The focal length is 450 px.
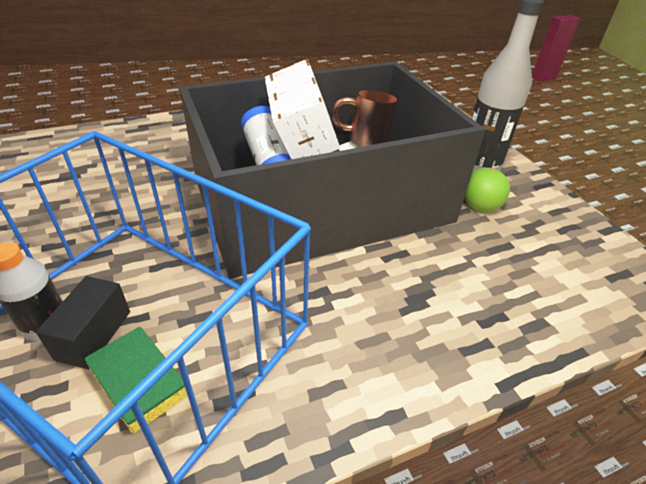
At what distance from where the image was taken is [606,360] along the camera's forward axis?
0.559 metres

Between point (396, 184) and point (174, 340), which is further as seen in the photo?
point (396, 184)

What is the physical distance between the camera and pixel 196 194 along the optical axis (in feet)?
2.546

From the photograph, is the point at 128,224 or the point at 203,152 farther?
the point at 128,224

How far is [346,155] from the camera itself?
0.571 meters

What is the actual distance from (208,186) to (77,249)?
28.7 cm

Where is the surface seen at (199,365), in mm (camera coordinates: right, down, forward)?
(-146, 145, 532)

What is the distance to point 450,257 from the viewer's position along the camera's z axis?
685 millimetres

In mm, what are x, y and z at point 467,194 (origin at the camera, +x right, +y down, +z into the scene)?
(239, -78, 752)

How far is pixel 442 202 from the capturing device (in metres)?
0.702

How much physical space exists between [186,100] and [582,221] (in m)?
0.669

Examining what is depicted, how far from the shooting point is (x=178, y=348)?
1.149 feet

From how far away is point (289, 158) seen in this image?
653 millimetres

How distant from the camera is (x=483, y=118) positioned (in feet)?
2.474

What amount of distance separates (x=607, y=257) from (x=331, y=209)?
1.444 ft

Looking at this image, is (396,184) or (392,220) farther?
(392,220)

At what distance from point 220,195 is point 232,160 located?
0.918ft

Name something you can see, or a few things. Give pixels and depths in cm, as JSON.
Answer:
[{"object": "sponge", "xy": [129, 369], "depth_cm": 49.5}, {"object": "box", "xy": [84, 321], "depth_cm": 50.3}, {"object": "bottle", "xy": [26, 290], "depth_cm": 49.7}]
